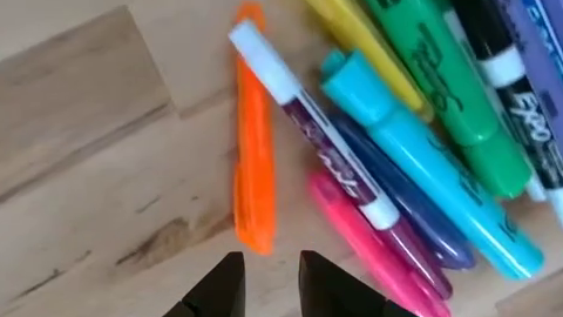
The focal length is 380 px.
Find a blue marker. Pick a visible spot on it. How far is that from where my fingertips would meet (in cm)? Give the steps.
Where the fingertips would meet: at (275, 266), depth: about 10.9 cm
Blue marker: at (353, 87), depth: about 13.2 cm
Ahead = object depth - fingertip depth = 13.2 - 10.9 = 2.3 cm
Right of the fingertips: about 3.0 cm
Down from the fingertips: about -5.8 cm
Straight-line distance = sqrt(ahead^2 + right^2 + down^2) = sqrt(2.3^2 + 3.0^2 + (-5.8)^2) = 6.9 cm
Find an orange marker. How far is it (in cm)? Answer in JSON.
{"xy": [253, 170], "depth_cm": 14.0}
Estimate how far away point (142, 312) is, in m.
0.150
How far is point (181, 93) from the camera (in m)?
0.139
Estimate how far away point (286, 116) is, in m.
0.146
